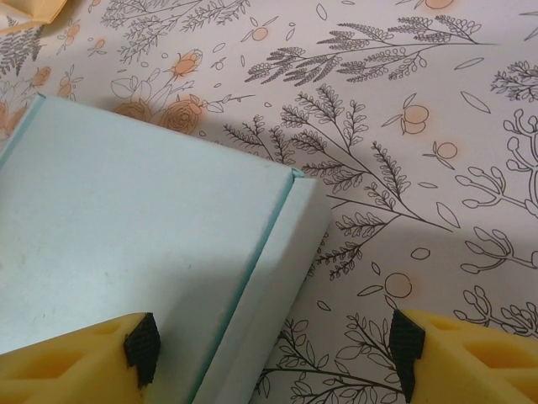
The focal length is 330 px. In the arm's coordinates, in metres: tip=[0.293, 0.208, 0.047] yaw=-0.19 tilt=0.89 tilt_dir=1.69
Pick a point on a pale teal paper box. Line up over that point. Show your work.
Pale teal paper box: at (128, 215)
Spot straight below the gripper: (307, 329)
Offset right in the image ≈ -0.052 m
Offset up in the image ≈ 0.039 m
Image right, in the arm's axes = (cos(yaw), sin(yaw)) = (cos(-0.19), sin(-0.19)) = (0.982, -0.189)
Image up, in the arm's axes = (-sin(yaw), cos(yaw)) = (0.189, 0.982)
Move = offset right × image right + offset up × image up = -0.052 × (0.982, -0.189) + 0.039 × (0.189, 0.982) = (-0.044, 0.048) m
Goal = tip + move = (0.293, 0.208) + (-0.044, 0.048) = (0.249, 0.256) m
Length of the move = √((-0.044)² + 0.048²) = 0.065 m
Lined up before the move (within 0.02 m)? 0.065 ≥ 0.02, so no
